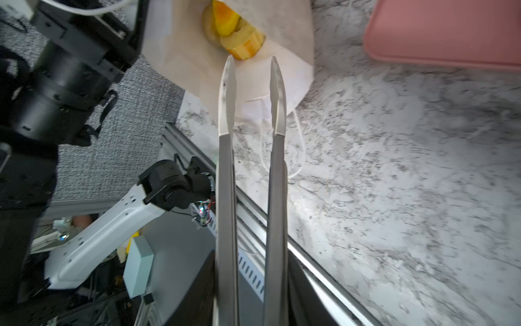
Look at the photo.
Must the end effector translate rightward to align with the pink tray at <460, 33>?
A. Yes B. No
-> A. Yes
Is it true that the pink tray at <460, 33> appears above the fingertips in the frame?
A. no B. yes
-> B. yes
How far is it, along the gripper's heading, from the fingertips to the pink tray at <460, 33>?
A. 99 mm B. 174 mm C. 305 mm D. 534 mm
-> B. 174 mm
